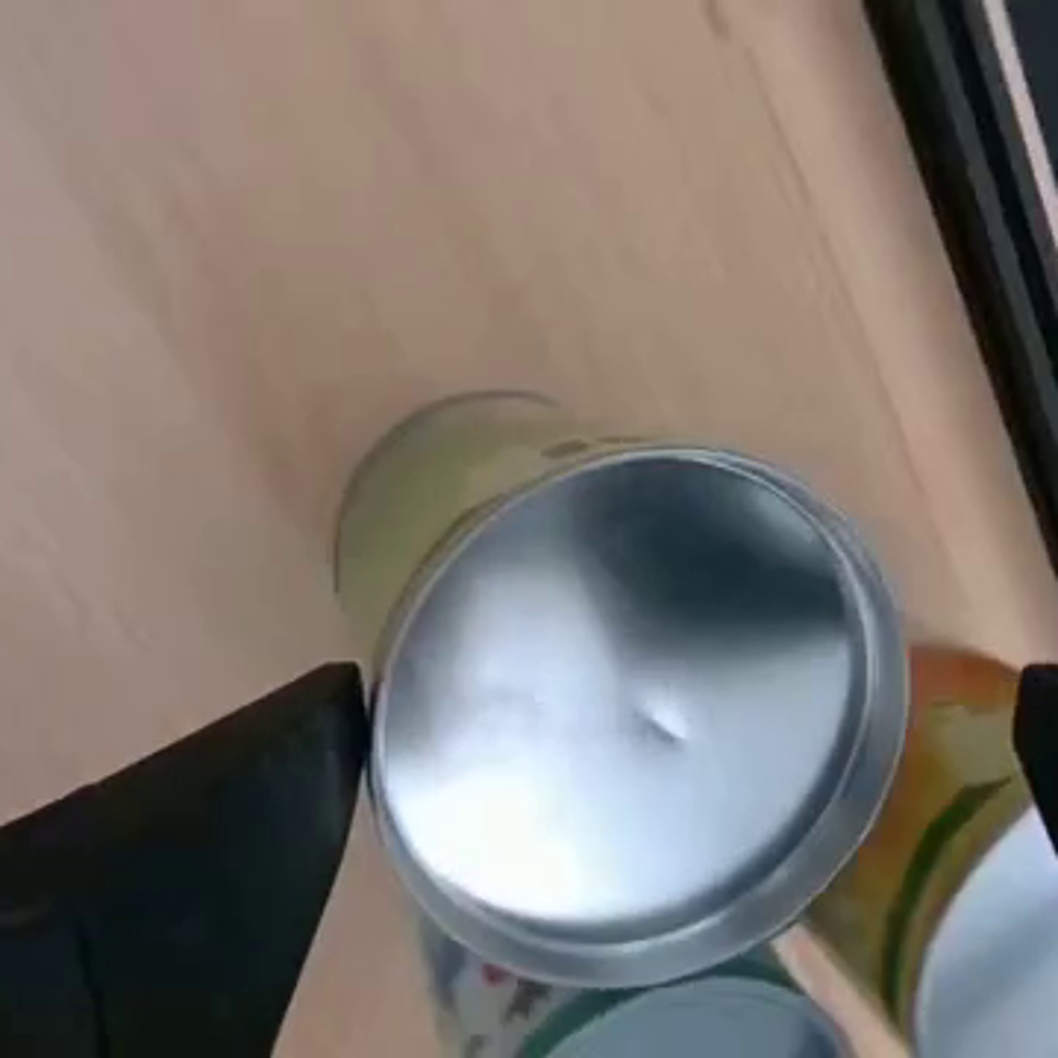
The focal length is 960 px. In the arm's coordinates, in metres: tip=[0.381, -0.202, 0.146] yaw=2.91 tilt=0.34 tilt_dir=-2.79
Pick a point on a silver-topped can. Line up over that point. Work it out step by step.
Silver-topped can: pixel (639, 706)
Spot straight below the gripper: (676, 670)
Error right in the image ≈ -0.004 m
Error up in the image ≈ -0.004 m
Image right, in the arm's axes = (cos(yaw), sin(yaw)) = (cos(2.91), sin(2.91)) = (-0.973, 0.230)
Image up, in the arm's axes = (-sin(yaw), cos(yaw)) = (-0.230, -0.973)
Move = error right × image right + error up × image up = -0.004 × (-0.973, 0.230) + (-0.004) × (-0.230, -0.973) = (0.005, 0.003) m
Target = tip + move = (0.381, -0.202) + (0.005, 0.003) = (0.386, -0.199) m
Length of the move = √(0.005² + 0.003²) = 0.006 m
Lined up before moving (within 0.02 m)? 0.006 < 0.02, so yes
